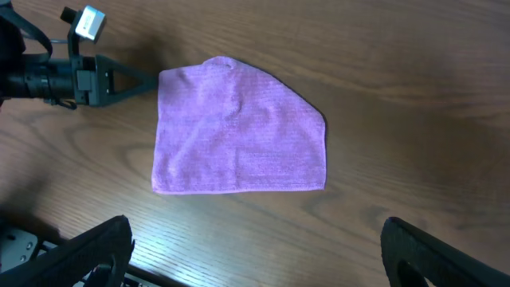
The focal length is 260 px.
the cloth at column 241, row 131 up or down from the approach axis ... down
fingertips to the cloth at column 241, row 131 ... 13.8 inches
